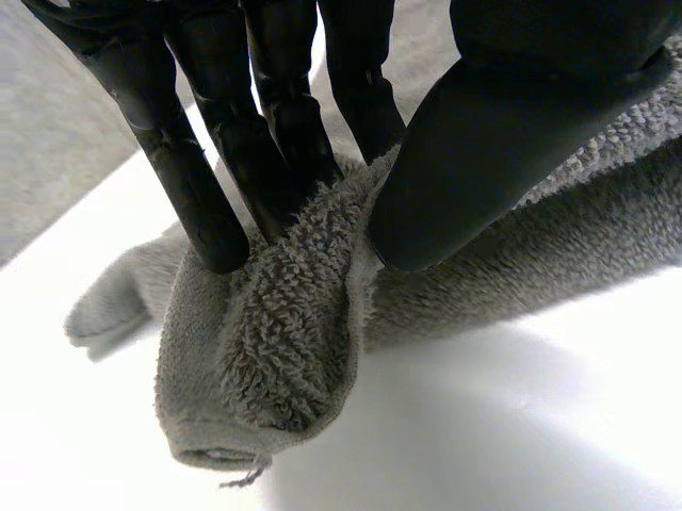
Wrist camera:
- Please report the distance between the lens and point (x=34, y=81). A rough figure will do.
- 52 cm
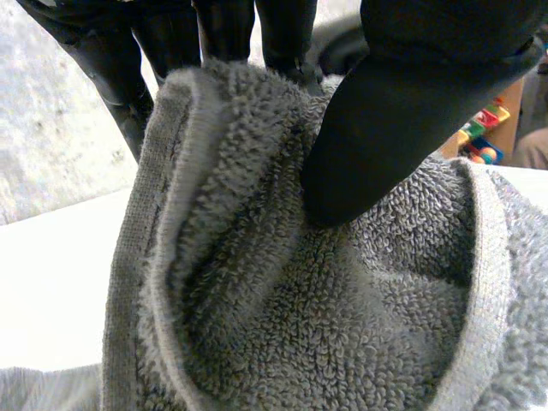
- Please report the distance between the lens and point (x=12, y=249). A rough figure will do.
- 46 cm
